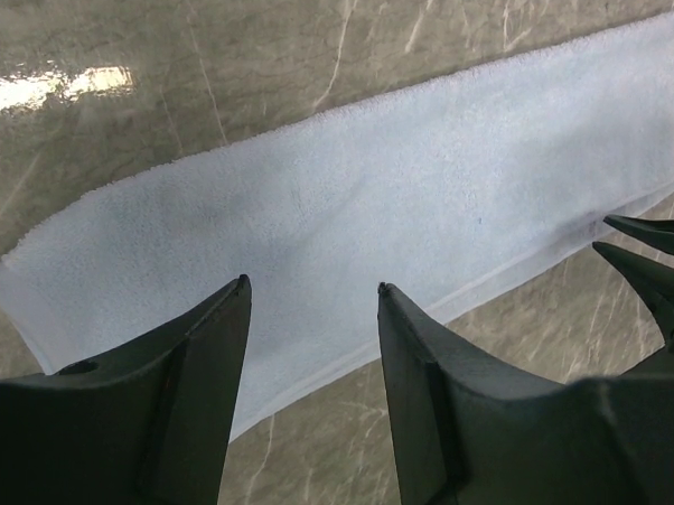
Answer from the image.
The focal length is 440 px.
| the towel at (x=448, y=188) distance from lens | 29.7 cm. |
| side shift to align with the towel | Right 8.4 cm. |
